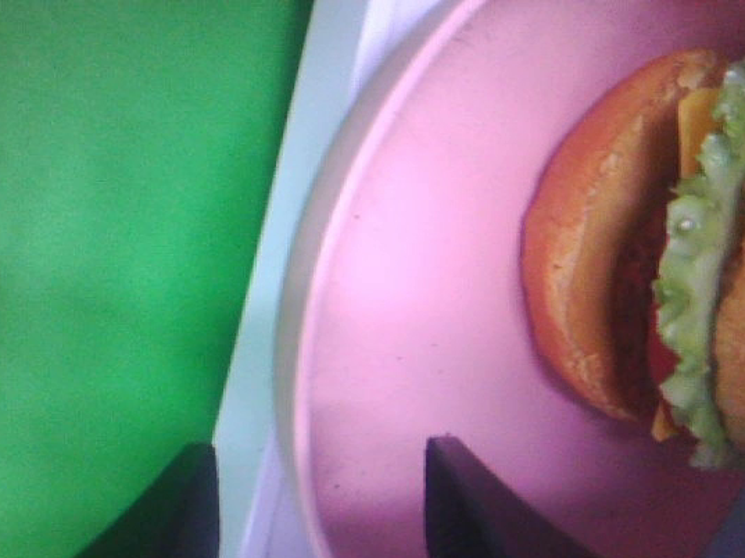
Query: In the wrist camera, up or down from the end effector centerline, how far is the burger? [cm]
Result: 2.1 up
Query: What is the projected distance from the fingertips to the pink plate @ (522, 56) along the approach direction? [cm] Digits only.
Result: 7.9
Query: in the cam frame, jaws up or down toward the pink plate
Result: up
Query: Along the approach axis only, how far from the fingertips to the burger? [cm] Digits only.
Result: 7.9
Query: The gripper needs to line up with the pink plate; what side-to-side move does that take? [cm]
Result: 5.1 to the right
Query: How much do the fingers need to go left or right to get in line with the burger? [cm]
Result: 8.9 to the right
